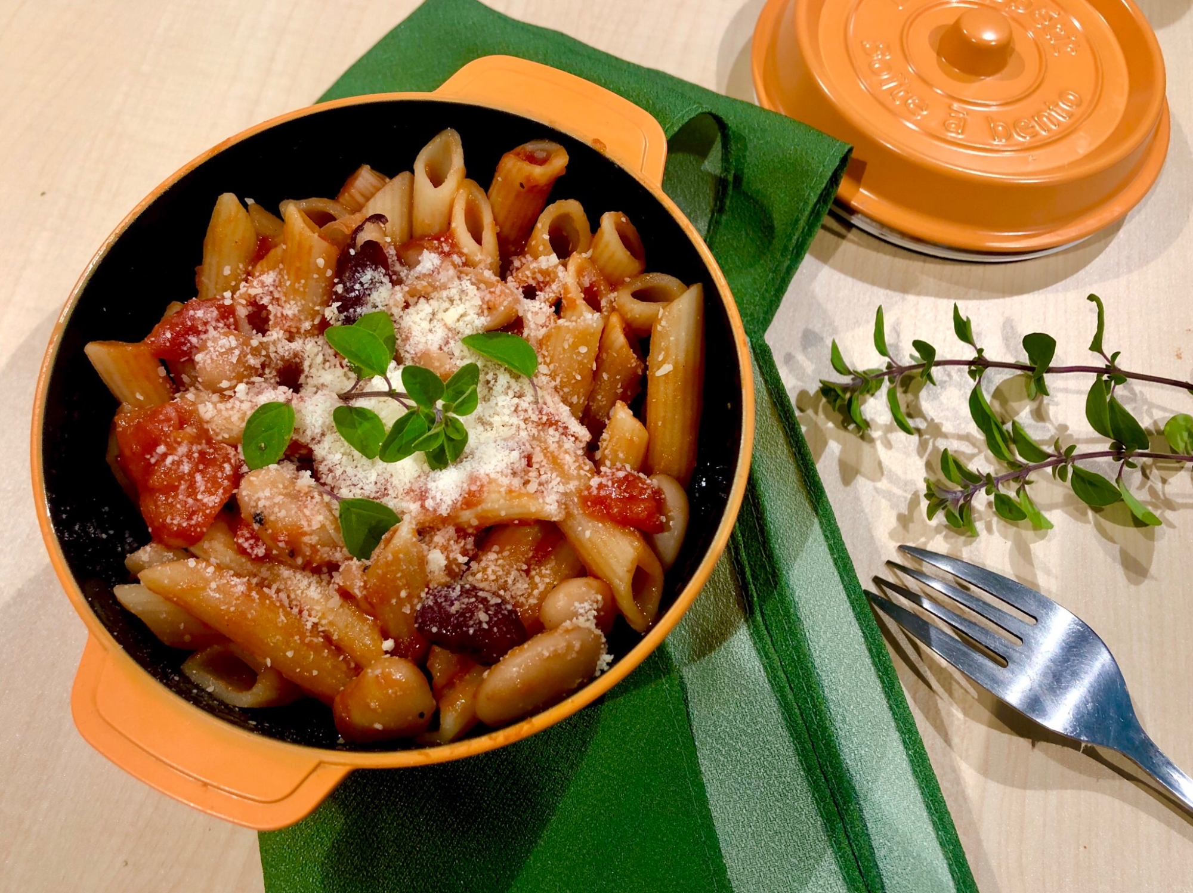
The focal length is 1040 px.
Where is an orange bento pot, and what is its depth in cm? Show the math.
Pixel: (241, 747)
Opposite edges: (116, 759), (640, 109)
Size in pixels = √((640 − 116)² + (759 − 109)²) = 835 px
True size ≈ 16.3 cm
Distance = focal length × true size ÷ size in pixels = 1040 × 16.3 ÷ 835 = 20.3 cm
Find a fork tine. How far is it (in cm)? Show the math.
Pixel: (989, 582)
Opposite edges: (899, 546), (1058, 609)
Size in pixels = √((1058 − 899)² + (609 − 546)²) = 171 px
True size ≈ 4.3 cm
Distance = focal length × true size ÷ size in pixels = 1040 × 4.3 ÷ 171 = 26.2 cm
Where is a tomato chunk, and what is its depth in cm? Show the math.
Pixel: (175, 470)
Opposite edges: (149, 408), (201, 538)
Size in pixels = √((201 − 149)² + (538 − 408)²) = 140 px
True size ≈ 2.9 cm
Distance = focal length × true size ÷ size in pixels = 1040 × 2.9 ÷ 140 = 21.5 cm
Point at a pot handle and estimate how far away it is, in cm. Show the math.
Pixel: (192, 747)
Opposite edges: (73, 688), (314, 807)
Size in pixels = √((314 − 73)² + (807 − 688)²) = 269 px
True size ≈ 5.1 cm
Distance = focal length × true size ÷ size in pixels = 1040 × 5.1 ÷ 269 = 19.7 cm
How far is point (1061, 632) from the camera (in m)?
0.26
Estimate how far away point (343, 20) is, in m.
0.34
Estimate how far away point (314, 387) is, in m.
0.23
